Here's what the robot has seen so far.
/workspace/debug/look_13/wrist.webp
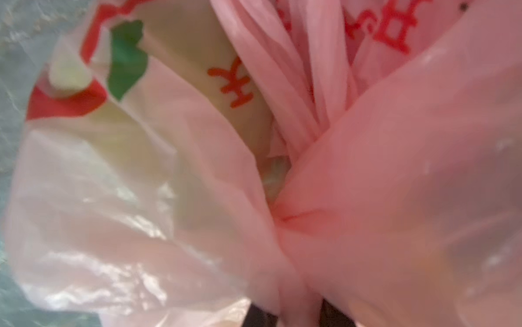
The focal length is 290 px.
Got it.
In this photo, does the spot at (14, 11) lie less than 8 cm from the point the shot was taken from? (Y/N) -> N.
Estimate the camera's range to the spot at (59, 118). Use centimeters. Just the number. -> 8.0
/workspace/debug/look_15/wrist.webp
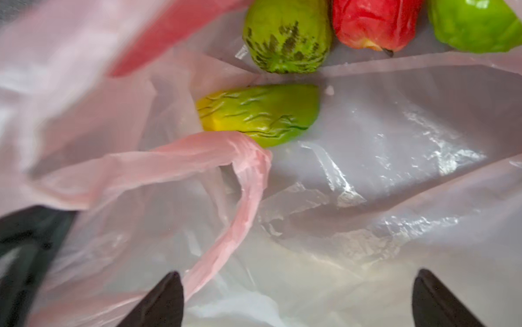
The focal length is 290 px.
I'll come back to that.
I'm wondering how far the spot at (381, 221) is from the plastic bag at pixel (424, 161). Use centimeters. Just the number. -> 5.7
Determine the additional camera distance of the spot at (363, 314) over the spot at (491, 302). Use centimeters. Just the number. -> 4.1
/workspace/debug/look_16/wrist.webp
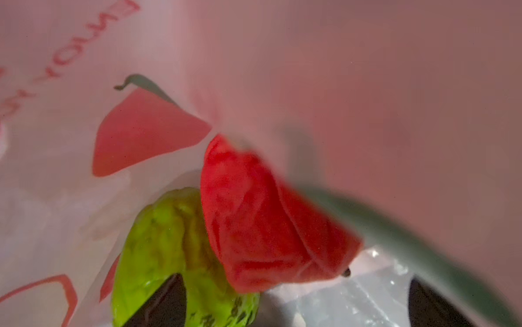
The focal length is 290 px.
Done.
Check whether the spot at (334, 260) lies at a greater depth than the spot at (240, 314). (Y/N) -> N.
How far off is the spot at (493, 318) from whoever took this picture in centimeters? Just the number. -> 10.8
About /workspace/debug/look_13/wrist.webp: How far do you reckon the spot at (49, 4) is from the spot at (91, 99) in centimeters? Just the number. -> 8.4
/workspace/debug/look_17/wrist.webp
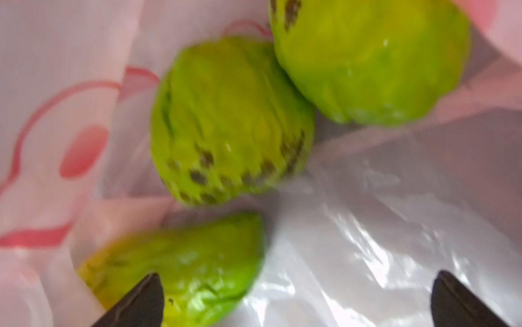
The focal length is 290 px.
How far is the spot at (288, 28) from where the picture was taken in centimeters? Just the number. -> 10.0
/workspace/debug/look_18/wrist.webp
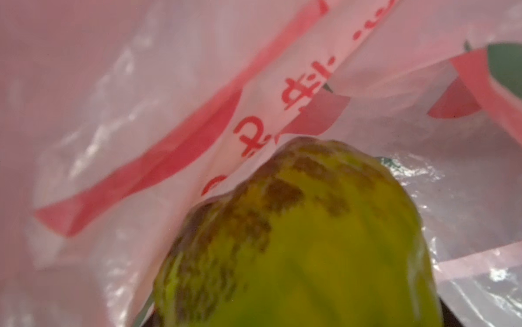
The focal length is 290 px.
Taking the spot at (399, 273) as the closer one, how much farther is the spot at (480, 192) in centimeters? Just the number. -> 9.7
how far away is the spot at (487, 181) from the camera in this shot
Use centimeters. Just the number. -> 15.4
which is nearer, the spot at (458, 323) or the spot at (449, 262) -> spot at (458, 323)
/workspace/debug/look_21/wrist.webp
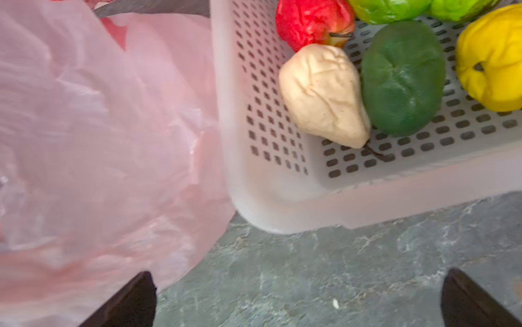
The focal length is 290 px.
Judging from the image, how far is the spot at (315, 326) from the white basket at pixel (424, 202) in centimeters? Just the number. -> 14.6
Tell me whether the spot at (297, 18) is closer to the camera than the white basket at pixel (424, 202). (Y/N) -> N.
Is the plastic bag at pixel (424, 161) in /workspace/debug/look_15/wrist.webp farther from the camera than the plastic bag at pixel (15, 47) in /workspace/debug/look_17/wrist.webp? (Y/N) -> N.
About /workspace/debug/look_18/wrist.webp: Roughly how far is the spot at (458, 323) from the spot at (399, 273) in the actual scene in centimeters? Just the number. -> 2.6
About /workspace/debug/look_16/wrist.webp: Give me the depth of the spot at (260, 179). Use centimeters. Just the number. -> 10.4
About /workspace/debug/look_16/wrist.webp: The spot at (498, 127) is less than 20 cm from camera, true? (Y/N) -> Y.
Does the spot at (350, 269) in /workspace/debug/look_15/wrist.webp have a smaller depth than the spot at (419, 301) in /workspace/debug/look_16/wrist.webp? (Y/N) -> N.
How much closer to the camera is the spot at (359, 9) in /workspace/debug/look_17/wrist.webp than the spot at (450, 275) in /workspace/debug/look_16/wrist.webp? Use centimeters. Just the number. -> 3.1
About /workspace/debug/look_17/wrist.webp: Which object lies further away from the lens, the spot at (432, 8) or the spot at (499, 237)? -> spot at (499, 237)
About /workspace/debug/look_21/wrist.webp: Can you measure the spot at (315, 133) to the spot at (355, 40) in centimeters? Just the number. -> 10.9
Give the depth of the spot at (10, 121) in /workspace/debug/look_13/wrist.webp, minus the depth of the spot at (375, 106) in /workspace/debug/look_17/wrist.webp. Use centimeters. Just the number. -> 5.2
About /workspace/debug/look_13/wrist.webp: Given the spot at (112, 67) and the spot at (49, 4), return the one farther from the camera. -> spot at (49, 4)
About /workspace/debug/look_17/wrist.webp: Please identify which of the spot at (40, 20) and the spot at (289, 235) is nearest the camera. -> spot at (289, 235)
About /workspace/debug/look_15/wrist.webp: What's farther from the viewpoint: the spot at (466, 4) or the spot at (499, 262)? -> spot at (499, 262)
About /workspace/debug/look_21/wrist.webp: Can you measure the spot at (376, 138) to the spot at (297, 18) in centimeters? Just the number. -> 11.9
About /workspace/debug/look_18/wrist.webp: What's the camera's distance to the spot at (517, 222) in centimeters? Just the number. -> 14.6
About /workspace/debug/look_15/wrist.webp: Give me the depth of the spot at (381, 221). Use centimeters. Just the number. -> 23.8
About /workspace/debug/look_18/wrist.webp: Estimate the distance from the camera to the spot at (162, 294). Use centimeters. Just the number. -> 7.1
